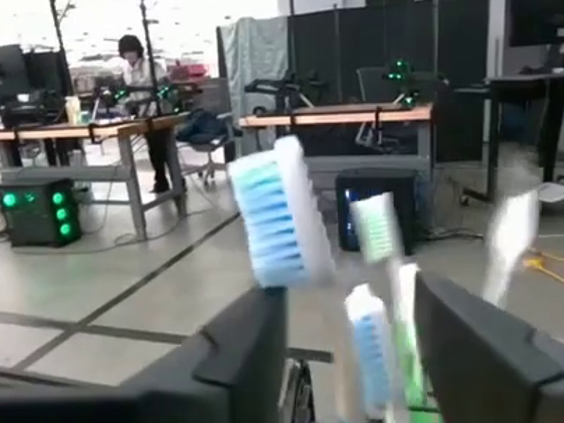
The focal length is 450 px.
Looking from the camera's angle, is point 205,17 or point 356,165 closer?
point 356,165

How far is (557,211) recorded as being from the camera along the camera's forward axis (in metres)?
3.05

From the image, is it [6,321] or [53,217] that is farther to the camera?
[53,217]

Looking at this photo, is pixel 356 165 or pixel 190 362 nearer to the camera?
pixel 190 362

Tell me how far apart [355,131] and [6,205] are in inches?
102.31

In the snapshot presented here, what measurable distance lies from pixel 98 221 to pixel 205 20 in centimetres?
234.3

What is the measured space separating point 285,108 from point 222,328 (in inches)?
126.56

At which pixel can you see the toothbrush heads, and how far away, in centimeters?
(281, 210), 9.0 centimeters

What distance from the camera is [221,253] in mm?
2986

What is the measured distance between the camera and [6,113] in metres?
3.70

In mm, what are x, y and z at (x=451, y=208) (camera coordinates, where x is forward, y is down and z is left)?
(3368, -22, -1293)

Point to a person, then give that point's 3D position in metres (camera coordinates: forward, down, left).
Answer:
(131,64), at (3.771, -1.190, 1.210)

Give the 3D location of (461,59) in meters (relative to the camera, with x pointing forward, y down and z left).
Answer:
(4.366, -1.506, -1.777)

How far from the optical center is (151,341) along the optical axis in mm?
2057

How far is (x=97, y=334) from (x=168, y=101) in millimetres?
2186

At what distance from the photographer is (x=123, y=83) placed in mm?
3683

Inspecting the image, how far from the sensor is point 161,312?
2321mm

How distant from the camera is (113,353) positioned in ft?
6.54

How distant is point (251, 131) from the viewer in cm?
316.4
